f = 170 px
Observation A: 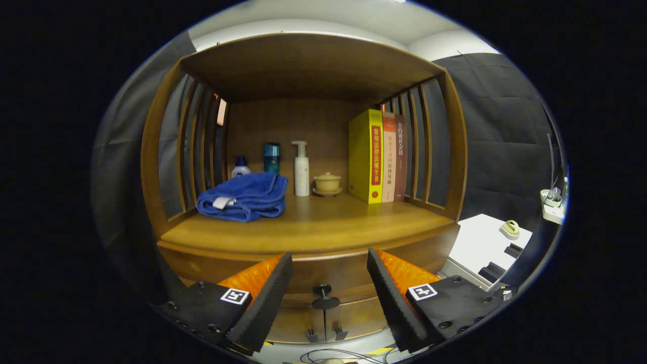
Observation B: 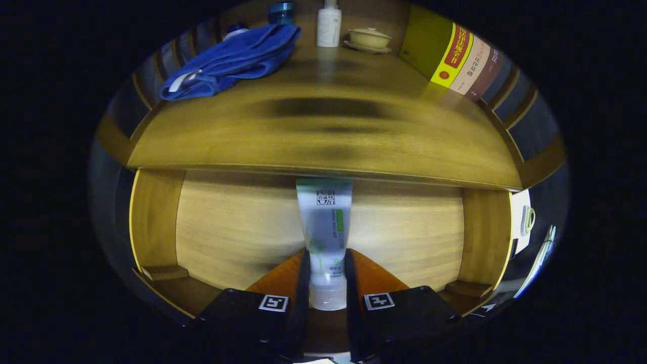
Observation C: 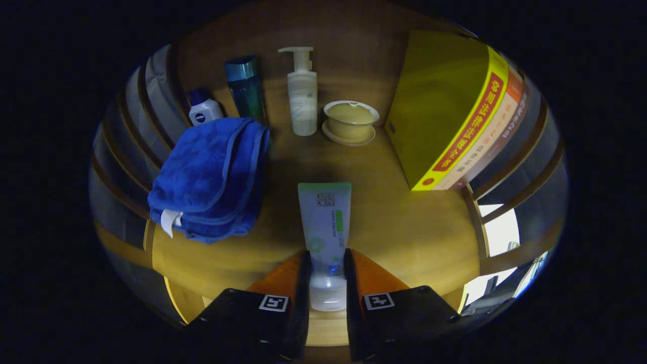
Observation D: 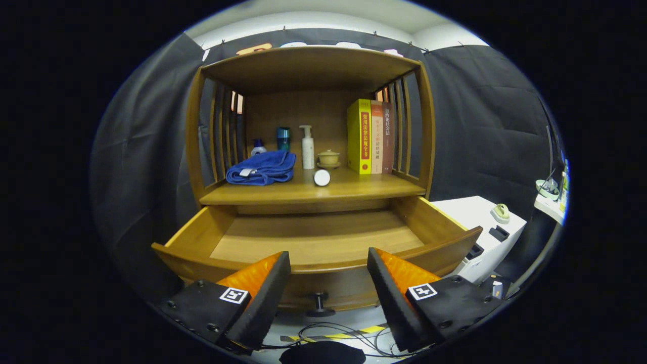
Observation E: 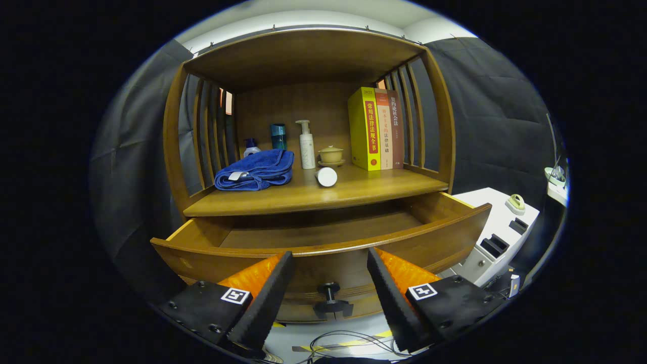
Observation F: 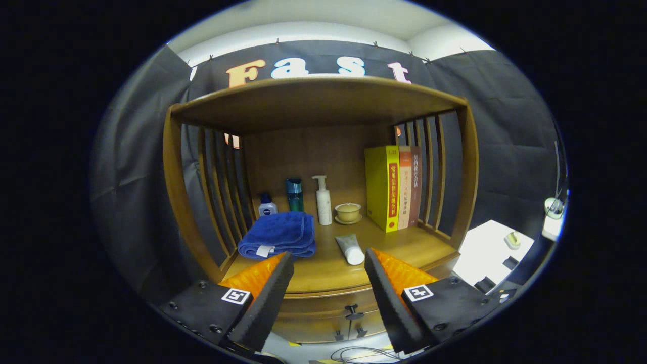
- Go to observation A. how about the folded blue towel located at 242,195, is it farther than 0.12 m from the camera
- yes
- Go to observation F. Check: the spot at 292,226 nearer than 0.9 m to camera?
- yes
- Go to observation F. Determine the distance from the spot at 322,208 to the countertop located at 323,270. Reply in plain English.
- They're about 0.274 m apart.
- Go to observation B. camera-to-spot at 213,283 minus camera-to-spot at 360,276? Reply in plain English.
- Roughly 0.072 m farther from the camera.
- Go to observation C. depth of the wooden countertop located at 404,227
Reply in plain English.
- That's 0.207 m.
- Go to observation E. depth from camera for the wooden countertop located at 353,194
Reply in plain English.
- 0.287 m, roughly.
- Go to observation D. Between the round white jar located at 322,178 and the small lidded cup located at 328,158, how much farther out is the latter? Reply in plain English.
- By about 0.194 m.
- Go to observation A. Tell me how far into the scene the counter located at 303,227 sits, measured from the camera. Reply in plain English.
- 0.289 m from the camera.
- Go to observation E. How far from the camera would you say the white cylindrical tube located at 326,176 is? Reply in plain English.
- 0.336 m from the camera.
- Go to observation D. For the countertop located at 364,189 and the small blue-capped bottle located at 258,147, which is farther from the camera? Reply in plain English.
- I think the small blue-capped bottle.
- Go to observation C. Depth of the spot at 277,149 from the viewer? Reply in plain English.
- The depth is 0.276 m.
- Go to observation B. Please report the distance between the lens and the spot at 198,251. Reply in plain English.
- Approximately 0.172 m.
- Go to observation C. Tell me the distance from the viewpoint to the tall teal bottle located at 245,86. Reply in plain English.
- 0.202 m, roughly.
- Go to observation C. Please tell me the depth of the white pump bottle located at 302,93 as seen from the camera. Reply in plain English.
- That's 0.223 m.
